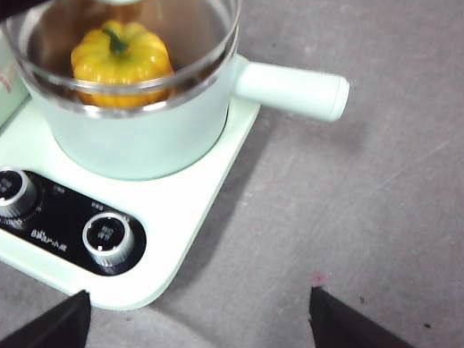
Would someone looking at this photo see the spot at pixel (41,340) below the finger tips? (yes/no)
yes
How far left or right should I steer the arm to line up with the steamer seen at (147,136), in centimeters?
left: 3.4
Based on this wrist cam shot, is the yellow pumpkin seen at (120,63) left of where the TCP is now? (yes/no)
yes
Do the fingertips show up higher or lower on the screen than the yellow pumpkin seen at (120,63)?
lower
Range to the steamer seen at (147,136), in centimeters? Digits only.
27.0
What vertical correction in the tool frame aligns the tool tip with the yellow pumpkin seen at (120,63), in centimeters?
up: 6.1
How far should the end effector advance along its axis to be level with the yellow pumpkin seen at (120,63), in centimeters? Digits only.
22.5
